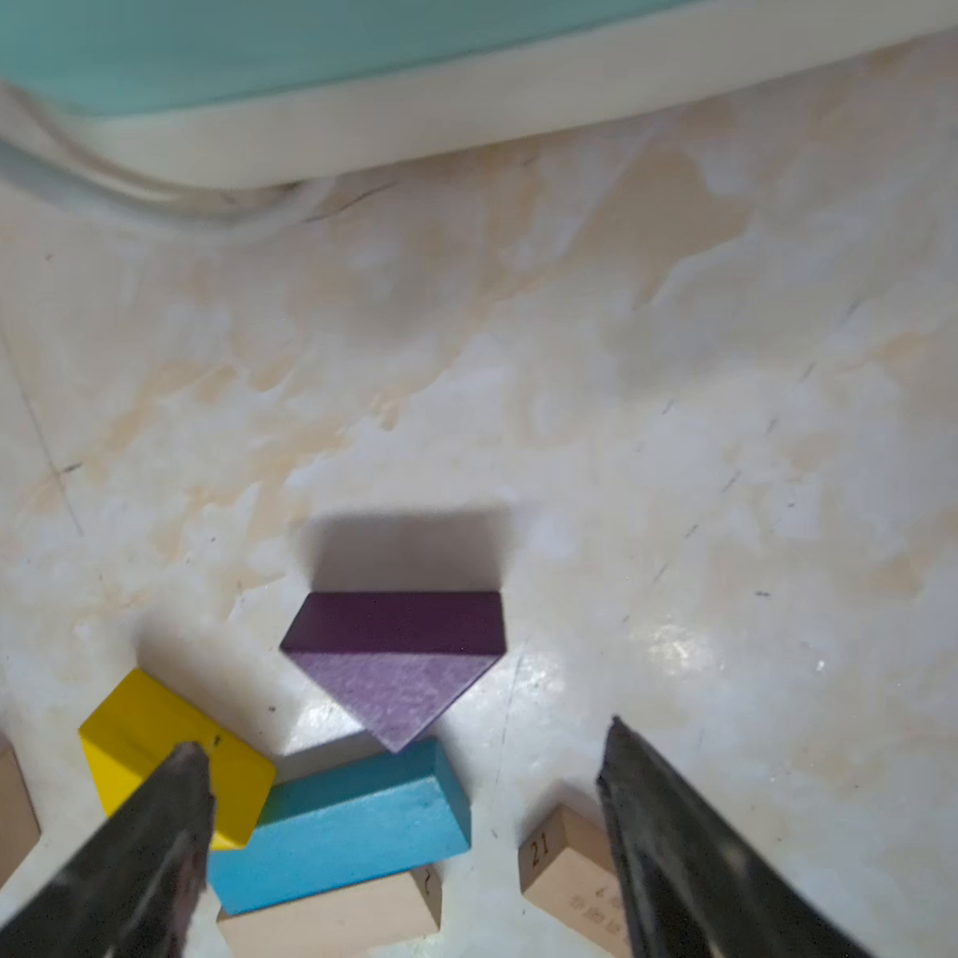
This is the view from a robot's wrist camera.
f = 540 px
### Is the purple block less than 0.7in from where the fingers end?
no

